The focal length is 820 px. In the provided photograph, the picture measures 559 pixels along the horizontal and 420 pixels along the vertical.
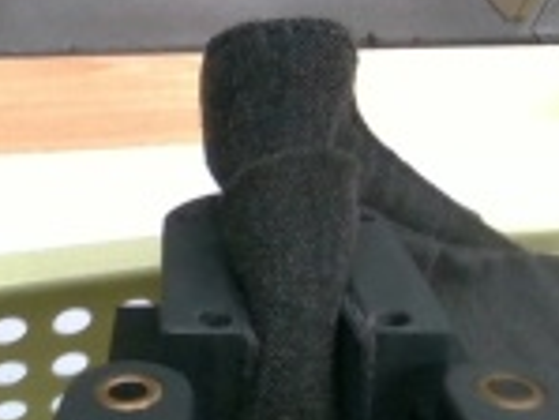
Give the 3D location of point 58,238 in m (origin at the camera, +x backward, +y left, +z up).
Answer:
(-0.293, 0.082, -0.010)

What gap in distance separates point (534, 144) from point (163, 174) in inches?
7.32

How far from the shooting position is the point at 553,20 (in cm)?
185.7

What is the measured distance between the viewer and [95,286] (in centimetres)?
18.7

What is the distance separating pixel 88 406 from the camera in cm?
6.9

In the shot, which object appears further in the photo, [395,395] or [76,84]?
[76,84]

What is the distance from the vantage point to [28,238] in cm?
29.0

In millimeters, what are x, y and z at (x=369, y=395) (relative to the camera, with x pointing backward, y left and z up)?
(-81, -8, -18)

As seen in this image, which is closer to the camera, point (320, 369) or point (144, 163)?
point (320, 369)

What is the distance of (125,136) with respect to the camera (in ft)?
1.231

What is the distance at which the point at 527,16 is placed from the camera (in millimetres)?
1844

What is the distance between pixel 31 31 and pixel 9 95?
3.705ft

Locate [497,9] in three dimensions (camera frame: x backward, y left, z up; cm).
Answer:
(-185.5, -46.8, 44.0)

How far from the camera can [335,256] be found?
0.091 meters

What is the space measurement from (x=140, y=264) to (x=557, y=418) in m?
0.131

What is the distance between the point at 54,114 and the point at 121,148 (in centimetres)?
3.9

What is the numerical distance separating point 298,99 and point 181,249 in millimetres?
24

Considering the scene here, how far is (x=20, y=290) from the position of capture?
17.8 cm

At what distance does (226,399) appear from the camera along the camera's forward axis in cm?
8.3

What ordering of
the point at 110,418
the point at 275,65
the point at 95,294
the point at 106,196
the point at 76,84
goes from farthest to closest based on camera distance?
the point at 76,84, the point at 106,196, the point at 95,294, the point at 275,65, the point at 110,418

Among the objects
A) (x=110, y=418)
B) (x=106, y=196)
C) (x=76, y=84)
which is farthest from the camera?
(x=76, y=84)

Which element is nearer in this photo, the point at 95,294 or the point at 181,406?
the point at 181,406
